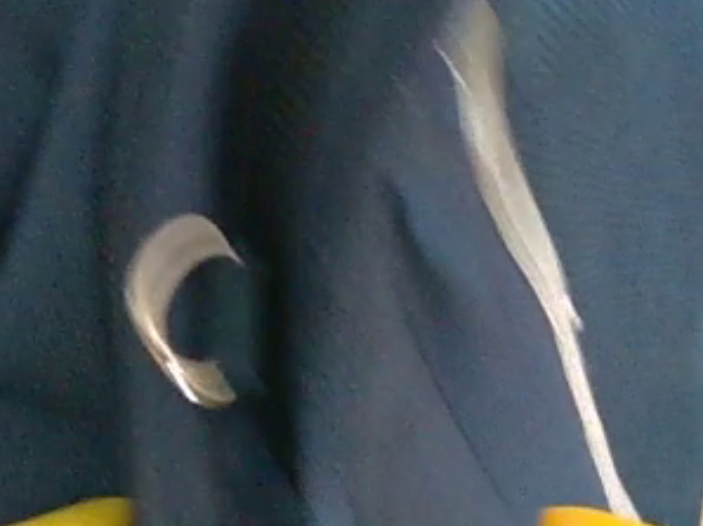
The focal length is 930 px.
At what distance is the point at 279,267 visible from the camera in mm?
97

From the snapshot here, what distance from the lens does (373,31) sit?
0.319 feet

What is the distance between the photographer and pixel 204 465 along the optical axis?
0.087 meters

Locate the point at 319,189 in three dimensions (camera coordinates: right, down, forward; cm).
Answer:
(-0.3, -0.8, 9.7)

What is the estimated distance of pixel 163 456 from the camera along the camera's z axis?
85mm

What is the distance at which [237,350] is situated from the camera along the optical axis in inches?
3.64

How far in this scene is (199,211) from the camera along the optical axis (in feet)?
0.293

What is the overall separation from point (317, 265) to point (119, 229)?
21mm

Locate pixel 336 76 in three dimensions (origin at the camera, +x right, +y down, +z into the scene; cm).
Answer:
(-0.2, -2.0, 9.7)

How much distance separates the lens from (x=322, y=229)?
0.318ft

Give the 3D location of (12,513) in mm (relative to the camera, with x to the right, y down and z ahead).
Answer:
(-36, 27, 97)

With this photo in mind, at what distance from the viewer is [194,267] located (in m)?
0.089

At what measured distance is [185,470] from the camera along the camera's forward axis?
0.086 m
